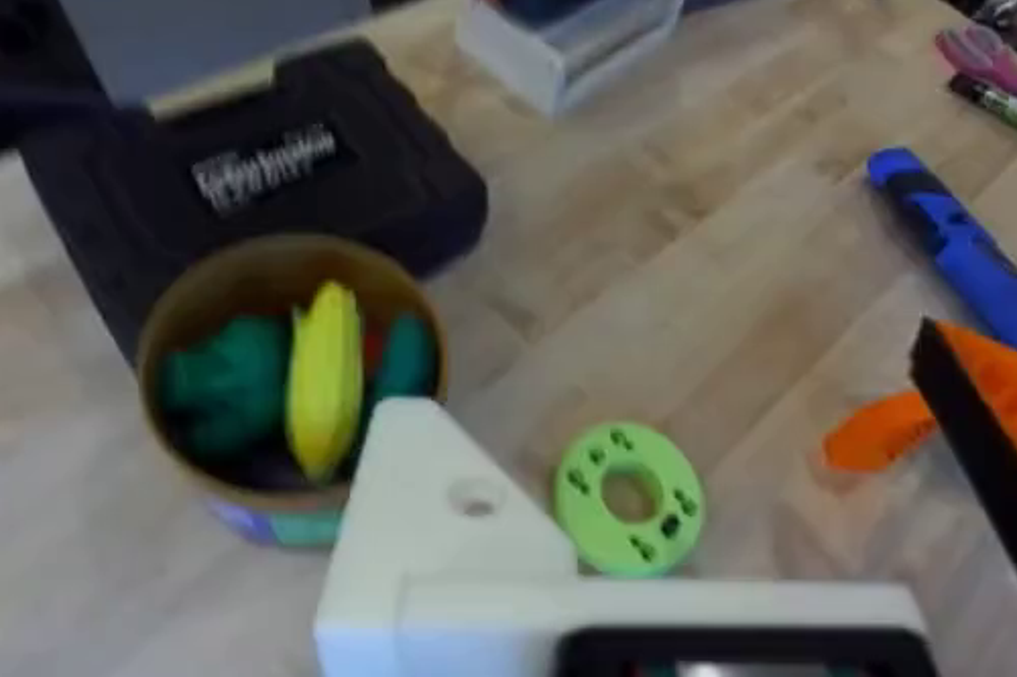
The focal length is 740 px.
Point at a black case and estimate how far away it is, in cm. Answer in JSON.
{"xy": [395, 196], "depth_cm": 45.4}
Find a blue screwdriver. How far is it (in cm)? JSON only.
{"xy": [991, 283], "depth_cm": 56.0}
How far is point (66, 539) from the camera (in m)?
0.374
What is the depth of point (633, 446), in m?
0.446
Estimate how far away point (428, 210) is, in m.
0.454
